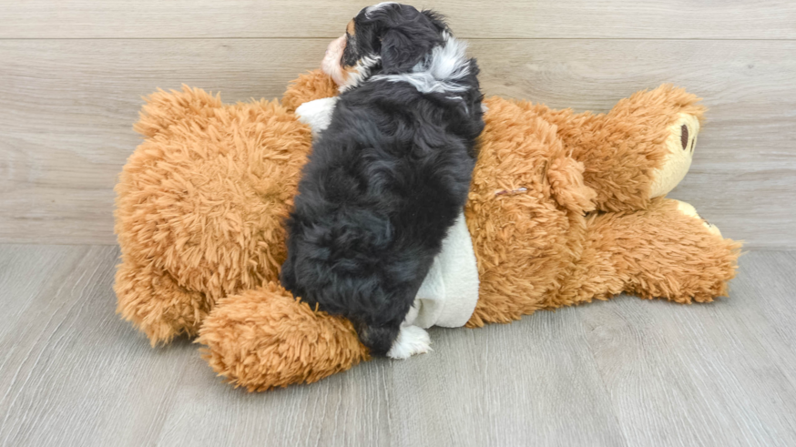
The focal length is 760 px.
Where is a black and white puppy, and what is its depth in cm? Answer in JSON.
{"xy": [384, 172], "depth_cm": 54.0}
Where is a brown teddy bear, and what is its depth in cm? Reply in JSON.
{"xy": [515, 225], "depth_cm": 58.6}
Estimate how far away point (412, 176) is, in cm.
54.3
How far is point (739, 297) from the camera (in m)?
0.67
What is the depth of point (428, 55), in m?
0.57
